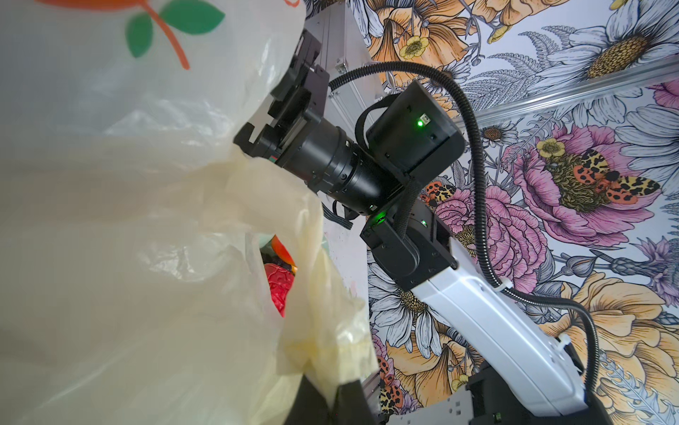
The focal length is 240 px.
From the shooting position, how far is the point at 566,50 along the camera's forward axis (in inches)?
23.11

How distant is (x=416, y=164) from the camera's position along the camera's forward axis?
0.201 metres

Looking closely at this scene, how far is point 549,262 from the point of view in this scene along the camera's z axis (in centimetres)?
64.3

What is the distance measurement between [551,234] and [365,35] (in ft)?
2.277

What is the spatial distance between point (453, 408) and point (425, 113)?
1.159 ft

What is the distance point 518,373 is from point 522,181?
0.649 m

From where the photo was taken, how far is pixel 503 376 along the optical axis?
252 millimetres

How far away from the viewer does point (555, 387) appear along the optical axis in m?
0.233

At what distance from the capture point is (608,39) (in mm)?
560

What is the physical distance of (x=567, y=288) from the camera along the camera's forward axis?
614 mm

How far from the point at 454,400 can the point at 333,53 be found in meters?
0.508

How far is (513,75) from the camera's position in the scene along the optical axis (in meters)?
0.657

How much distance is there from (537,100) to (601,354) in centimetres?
64.5

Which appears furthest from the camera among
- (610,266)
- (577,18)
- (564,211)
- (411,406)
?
(411,406)

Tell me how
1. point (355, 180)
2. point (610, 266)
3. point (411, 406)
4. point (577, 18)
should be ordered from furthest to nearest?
point (411, 406), point (610, 266), point (577, 18), point (355, 180)

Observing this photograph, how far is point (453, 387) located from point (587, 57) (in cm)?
88.6

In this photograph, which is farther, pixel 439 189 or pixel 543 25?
pixel 439 189

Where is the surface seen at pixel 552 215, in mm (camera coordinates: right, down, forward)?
(618, 29, 662)

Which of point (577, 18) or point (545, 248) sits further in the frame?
point (545, 248)

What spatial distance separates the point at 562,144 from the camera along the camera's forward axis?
0.690m

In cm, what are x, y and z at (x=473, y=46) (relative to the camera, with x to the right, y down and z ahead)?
(34.4, -35.7, 57.5)

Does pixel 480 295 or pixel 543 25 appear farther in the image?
pixel 543 25

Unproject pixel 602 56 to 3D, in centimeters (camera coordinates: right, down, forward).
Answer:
(68.3, -34.7, 59.9)
